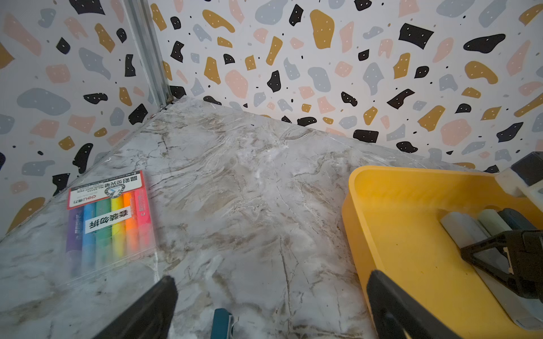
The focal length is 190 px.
How far to the side of the end effector does the rainbow highlighter packet lie?
Left 19 cm.
How far forward is the rainbow highlighter packet, measured from the fingertips along where the gripper points?
~12 cm.
